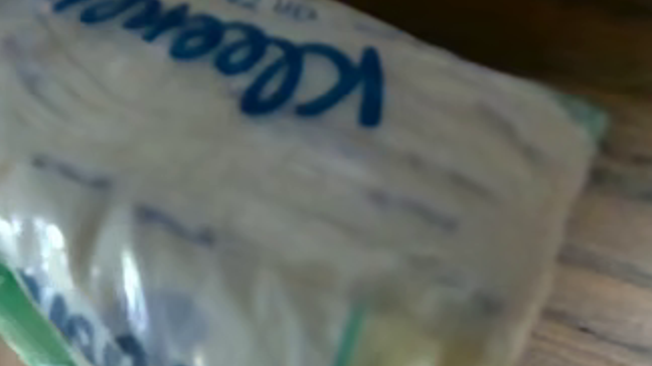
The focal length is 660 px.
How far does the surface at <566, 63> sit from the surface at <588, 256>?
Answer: I get 0.9 inches.
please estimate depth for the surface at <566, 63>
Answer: Looks like 2.5 inches.
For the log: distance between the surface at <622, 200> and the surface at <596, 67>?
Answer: About 0.6 inches, straight-line.
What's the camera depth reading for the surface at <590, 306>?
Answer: Maybe 3.0 inches.
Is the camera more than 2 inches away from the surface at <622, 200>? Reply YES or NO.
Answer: YES
